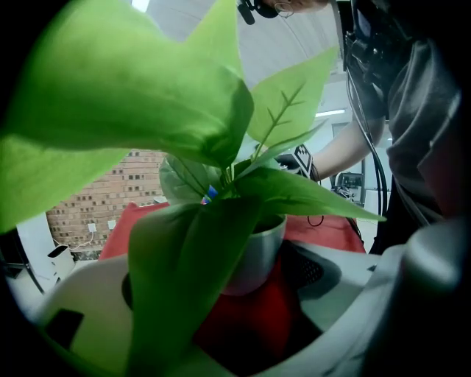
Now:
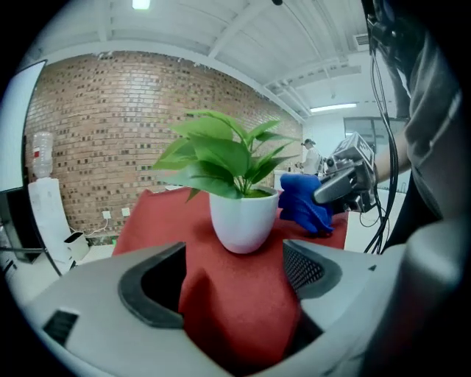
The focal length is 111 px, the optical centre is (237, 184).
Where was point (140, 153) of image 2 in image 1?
[127, 161]
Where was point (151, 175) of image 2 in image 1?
[139, 185]
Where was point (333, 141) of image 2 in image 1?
[322, 147]
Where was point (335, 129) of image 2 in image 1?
[323, 135]
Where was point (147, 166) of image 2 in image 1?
[135, 176]
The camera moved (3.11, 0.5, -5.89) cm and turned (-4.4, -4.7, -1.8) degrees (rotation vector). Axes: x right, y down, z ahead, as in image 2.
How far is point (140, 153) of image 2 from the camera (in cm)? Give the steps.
In image 1: (127, 161)
Lens distortion: too large to triangulate
Depth ~ 106.8 cm
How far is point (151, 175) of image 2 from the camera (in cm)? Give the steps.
In image 1: (139, 185)
Lens distortion: too large to triangulate
Depth ~ 119.6 cm
